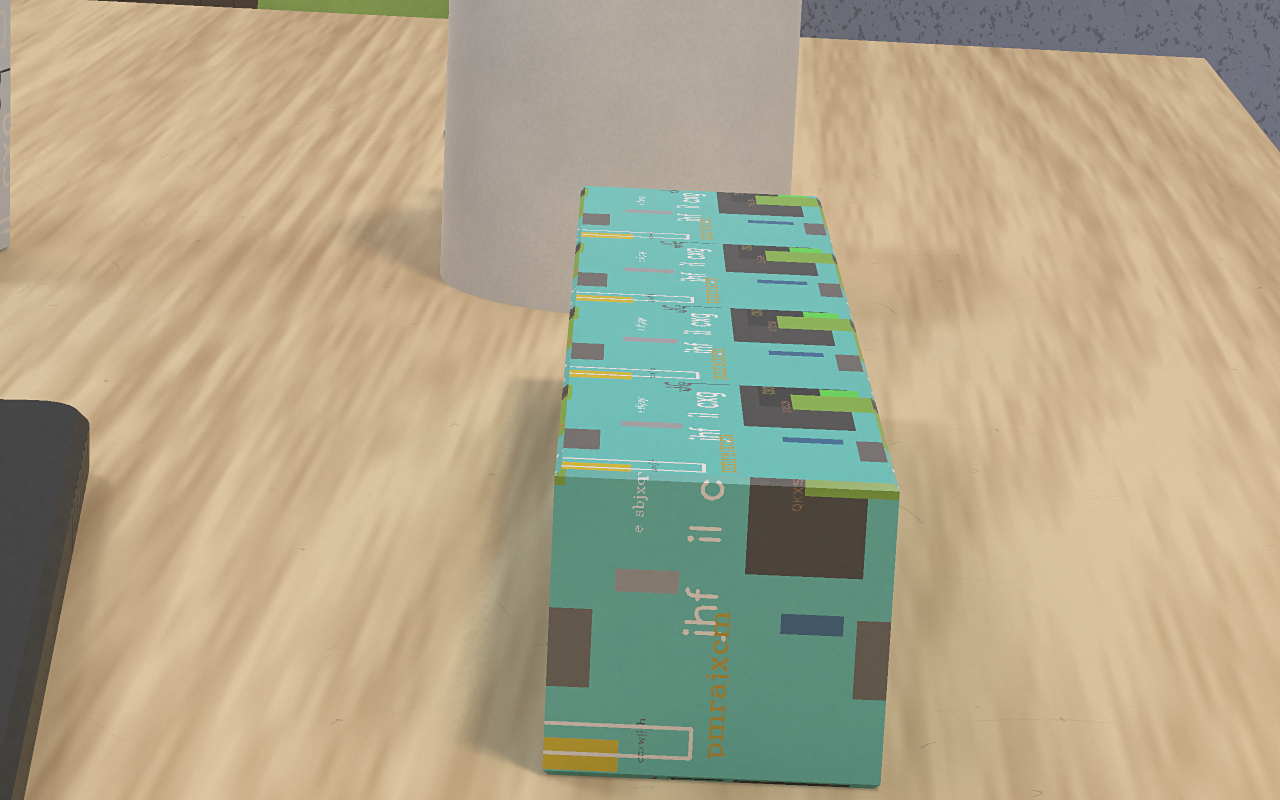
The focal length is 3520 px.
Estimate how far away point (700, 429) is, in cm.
46.8
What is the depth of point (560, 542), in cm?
44.6
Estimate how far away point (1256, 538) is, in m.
0.582
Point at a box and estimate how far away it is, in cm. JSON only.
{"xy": [717, 502], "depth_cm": 44.5}
